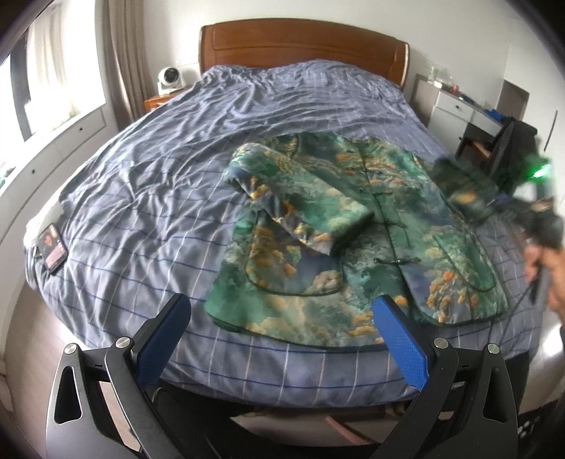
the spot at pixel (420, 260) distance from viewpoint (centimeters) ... 31.0
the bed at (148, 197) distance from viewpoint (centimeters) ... 42.7
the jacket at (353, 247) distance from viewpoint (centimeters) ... 33.6
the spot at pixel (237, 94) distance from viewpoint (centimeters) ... 104.2
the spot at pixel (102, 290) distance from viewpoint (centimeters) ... 26.8
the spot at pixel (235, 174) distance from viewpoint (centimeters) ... 36.1
